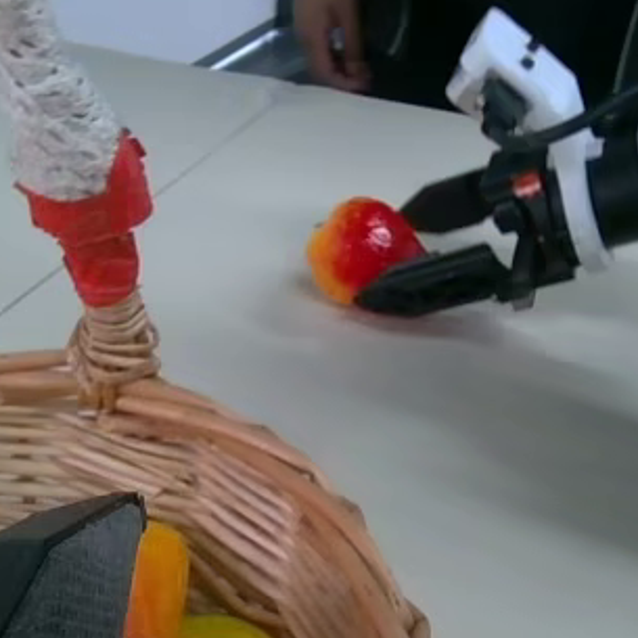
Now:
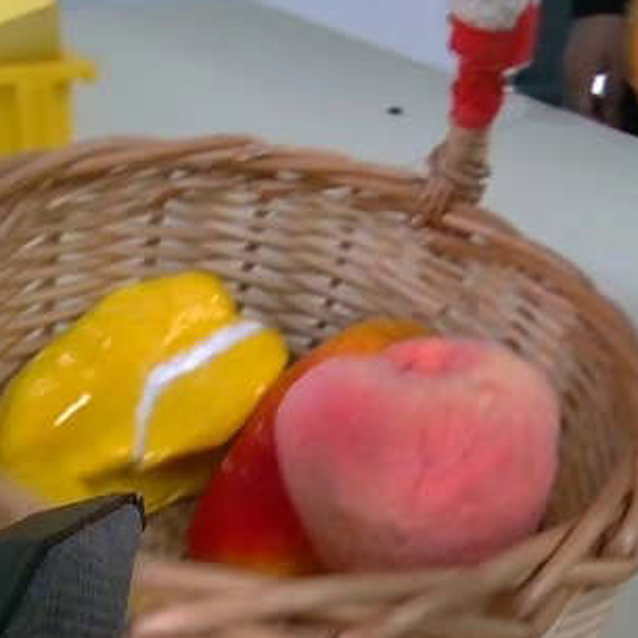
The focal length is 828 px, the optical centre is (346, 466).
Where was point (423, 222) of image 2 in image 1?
[97, 409]
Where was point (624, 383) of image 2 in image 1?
[361, 625]
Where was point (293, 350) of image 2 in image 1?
hidden
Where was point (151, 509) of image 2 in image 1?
out of view
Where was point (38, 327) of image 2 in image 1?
out of view
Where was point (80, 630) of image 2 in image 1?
on the gripper
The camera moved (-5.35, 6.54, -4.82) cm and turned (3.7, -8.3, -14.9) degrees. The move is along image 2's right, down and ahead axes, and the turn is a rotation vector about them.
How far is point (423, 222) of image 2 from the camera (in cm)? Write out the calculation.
In image 1: (97, 409)
Lens distortion: small
Corrected for the turn = (97, 409) rotated by (-3.7, 8.3, 14.9) degrees = (238, 418)
Disparity in y = 418 - 222 = 196 px
Pixels from centre = 418 - 466 = -48 px
Depth = (focal length * move down - pixels from centre * move ahead) / disparity = (828 * 6.54 - (-48) * (-4.82)) / 196 = (5415.12 - 231.36) / 196 = 5183.76 / 196 = 26.4 cm
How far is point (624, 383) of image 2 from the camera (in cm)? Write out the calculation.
In image 1: (361, 625)
Lens distortion: small
Corrected for the turn = (361, 625) rotated by (-3.7, 8.3, 14.9) degrees = (432, 697)
Disparity in y = 697 - 383 = 314 px
Pixels from centre = 697 - 466 = 231 px
Depth = (focal length * move down - pixels from centre * move ahead) / disparity = (828 * 6.54 - 231 * (-4.82)) / 314 = (5415.12 - (-1113.42)) / 314 = 6528.54 / 314 = 20.8 cm
